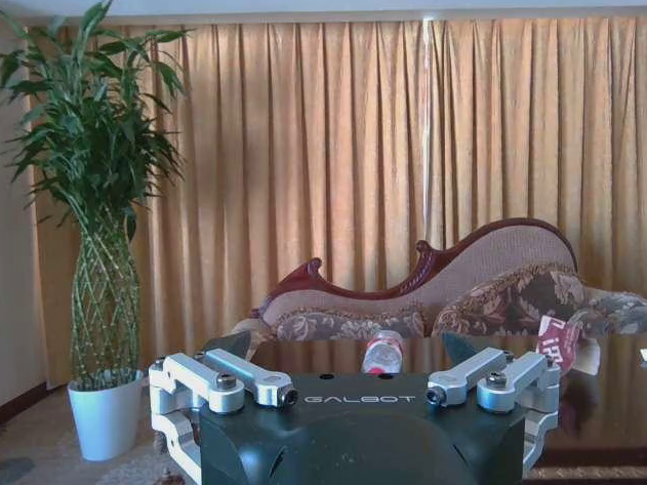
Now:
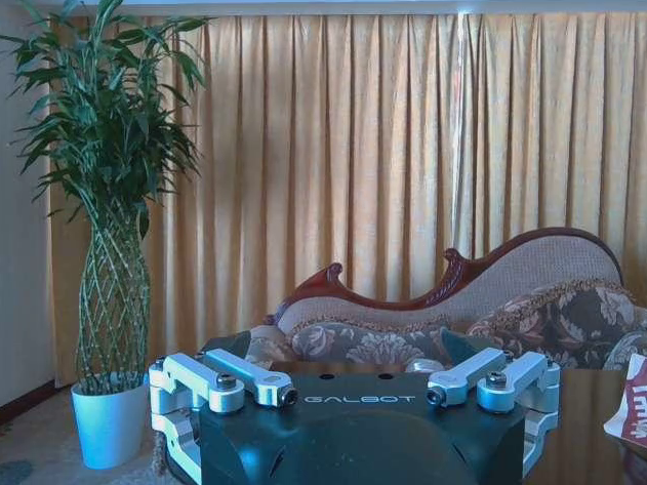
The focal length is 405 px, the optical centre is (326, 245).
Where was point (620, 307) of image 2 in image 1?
[571, 287]
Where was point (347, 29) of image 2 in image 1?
[319, 35]
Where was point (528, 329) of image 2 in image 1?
[491, 311]
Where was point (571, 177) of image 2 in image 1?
[532, 171]
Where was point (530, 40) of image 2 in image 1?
[490, 44]
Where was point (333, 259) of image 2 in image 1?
[313, 255]
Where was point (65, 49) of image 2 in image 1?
[50, 63]
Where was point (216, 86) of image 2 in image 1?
[196, 93]
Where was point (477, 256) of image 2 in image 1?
[447, 247]
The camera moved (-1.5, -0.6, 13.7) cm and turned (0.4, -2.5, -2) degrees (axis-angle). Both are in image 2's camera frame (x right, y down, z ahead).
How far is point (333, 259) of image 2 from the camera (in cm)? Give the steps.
Match in image 1: (313, 255)
Lens distortion: small
Without the rotation = (313, 255) rotated by (-0.4, 2.5, 2) degrees = (330, 258)
Shift in x = 330 - 333 = -3 px, too small to triangulate
Estimated depth ≈ 248.2 cm
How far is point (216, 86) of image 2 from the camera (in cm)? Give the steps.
Match in image 1: (196, 93)
Lens distortion: small
Without the rotation = (196, 93) rotated by (-0.4, 2.5, 2) degrees = (221, 94)
Shift in y = 94 - 86 = 8 px, too small to triangulate
Estimated depth ≈ 245.1 cm
